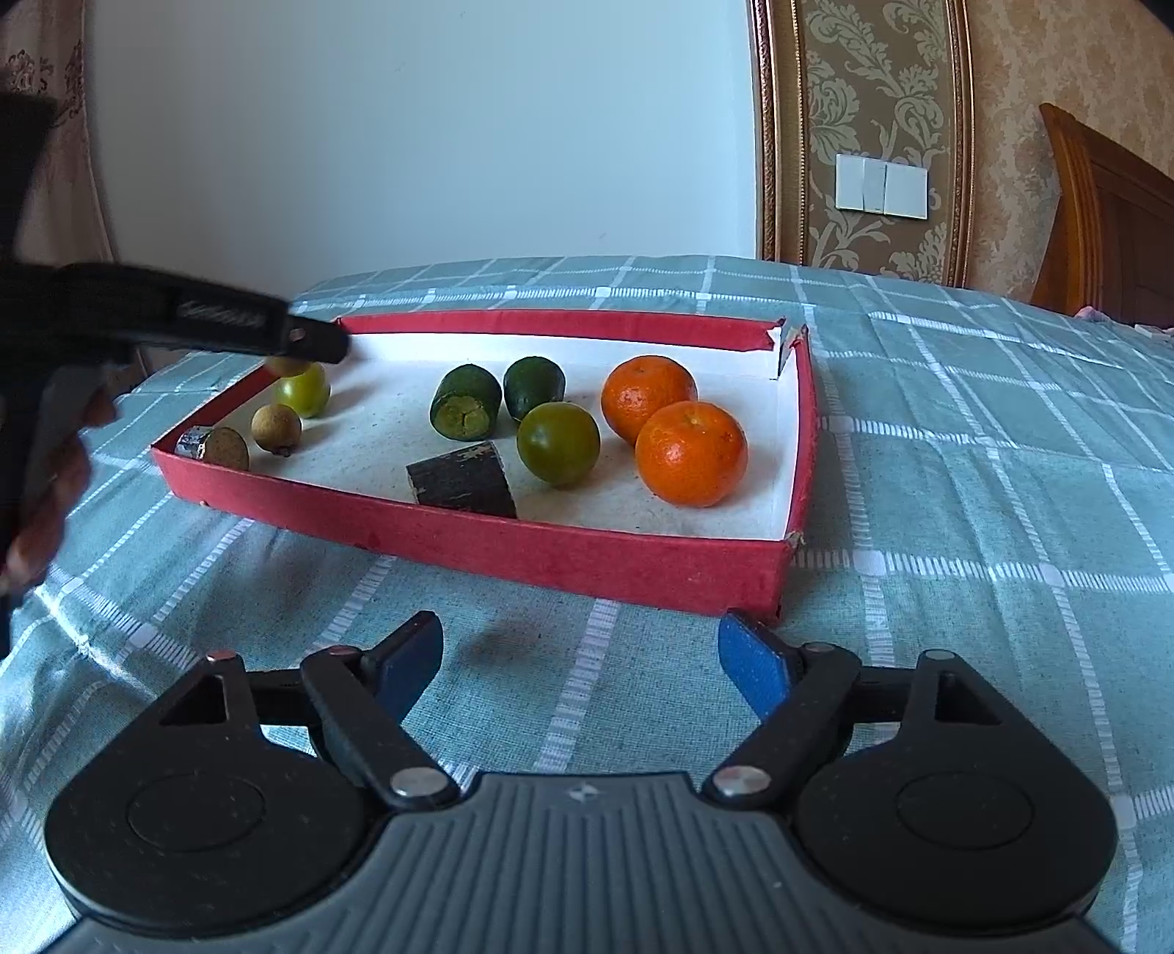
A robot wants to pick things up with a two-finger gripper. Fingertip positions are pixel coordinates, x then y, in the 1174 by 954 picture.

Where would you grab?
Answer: [[606, 479], [771, 476]]

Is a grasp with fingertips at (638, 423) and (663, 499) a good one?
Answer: No

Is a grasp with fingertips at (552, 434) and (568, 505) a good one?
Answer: Yes

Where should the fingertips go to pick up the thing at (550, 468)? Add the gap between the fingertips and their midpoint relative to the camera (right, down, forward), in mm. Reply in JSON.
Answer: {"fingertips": [[497, 481], [619, 445]], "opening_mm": 57, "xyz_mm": [-9, -11, 238]}

